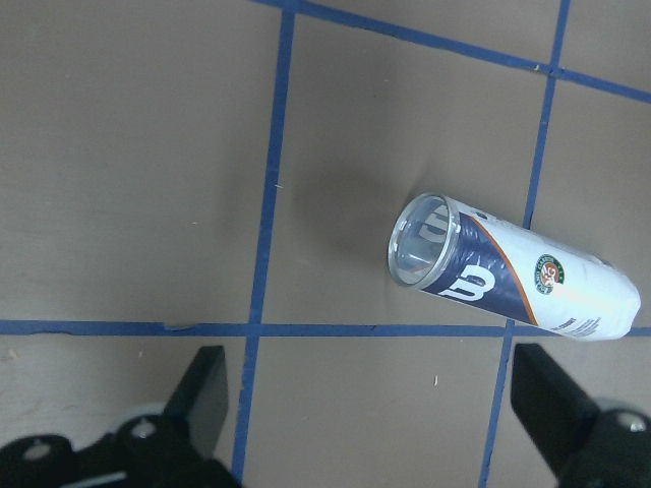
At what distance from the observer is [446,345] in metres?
0.423

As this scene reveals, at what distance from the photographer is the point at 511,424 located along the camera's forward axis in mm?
463

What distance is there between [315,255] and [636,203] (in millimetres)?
342

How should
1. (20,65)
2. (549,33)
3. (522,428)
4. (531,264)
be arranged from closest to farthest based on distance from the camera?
1. (20,65)
2. (531,264)
3. (549,33)
4. (522,428)

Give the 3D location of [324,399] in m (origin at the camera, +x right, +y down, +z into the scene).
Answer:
(-0.007, 0.128, 0.389)

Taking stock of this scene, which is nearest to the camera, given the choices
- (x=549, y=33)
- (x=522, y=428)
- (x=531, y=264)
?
(x=531, y=264)

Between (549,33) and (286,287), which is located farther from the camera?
(549,33)

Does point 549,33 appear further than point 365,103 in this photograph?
Yes

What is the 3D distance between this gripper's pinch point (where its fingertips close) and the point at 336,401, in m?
0.252

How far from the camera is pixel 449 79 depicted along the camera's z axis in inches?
15.29

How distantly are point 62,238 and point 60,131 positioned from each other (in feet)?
0.223

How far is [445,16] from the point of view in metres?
0.380

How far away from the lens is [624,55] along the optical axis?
0.448 m

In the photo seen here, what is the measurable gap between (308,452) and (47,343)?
0.214 m

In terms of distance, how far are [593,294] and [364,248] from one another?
0.603ft

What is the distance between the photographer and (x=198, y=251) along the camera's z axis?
33.9cm

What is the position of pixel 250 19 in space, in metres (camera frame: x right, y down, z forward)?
(-0.058, -0.155, 0.330)

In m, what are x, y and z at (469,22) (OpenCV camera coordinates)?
(0.111, -0.179, 0.388)

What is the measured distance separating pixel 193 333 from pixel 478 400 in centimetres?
27.0

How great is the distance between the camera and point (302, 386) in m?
0.381

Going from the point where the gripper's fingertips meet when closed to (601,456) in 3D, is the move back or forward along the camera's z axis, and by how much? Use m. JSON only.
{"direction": "back", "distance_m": 0.071}

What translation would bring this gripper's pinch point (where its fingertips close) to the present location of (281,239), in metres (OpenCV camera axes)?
(-0.051, -0.041, 0.199)

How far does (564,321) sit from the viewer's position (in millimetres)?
379

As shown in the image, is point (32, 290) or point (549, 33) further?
point (549, 33)

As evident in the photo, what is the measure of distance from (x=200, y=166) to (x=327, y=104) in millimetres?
104

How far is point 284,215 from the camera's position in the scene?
1.170 feet

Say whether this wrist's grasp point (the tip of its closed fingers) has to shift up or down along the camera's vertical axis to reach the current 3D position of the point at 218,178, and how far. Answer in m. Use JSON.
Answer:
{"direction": "up", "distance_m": 0.084}
